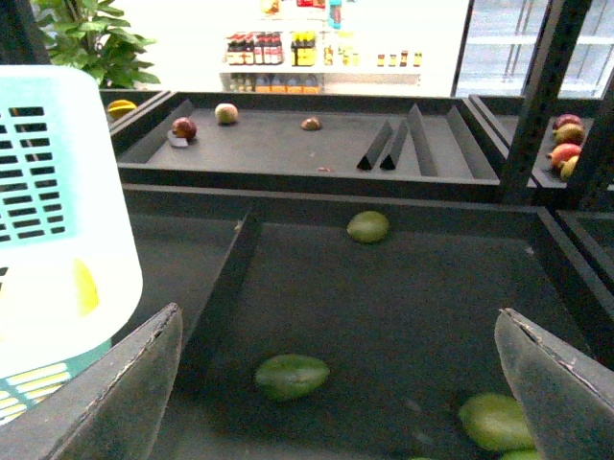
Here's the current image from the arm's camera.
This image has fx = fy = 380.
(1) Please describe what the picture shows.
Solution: The picture shows a gripper above dark compartments holding a few pieces of produce, with a slotted container on the left and stocked shelves in the background.
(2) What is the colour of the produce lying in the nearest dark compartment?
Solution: Dark green
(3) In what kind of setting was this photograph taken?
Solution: The setting resembles a produce display in a grocery shop.
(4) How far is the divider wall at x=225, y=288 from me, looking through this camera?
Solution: 67.3 centimetres
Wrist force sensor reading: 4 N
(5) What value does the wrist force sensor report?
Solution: 4 N
